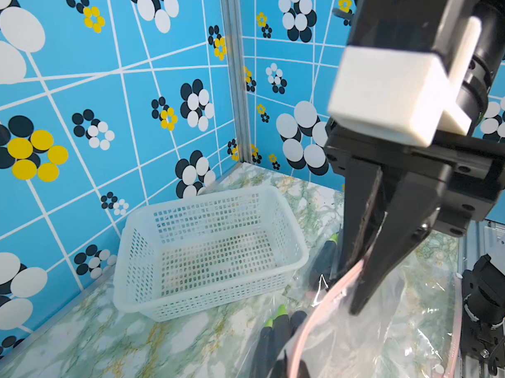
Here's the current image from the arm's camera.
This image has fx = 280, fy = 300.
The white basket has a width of 25.4 cm.
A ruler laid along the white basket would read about 36.2 cm.
